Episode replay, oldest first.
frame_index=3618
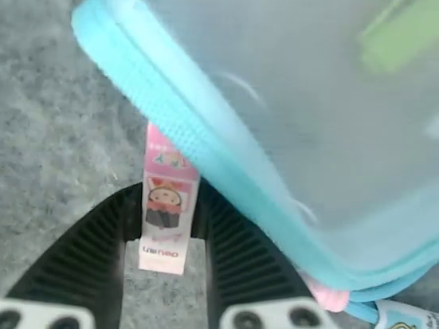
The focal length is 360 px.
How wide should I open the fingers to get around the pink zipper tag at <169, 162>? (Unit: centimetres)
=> 1.7 centimetres
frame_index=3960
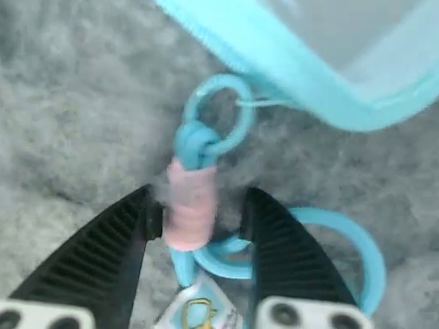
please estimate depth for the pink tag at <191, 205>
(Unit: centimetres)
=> 11.2 centimetres
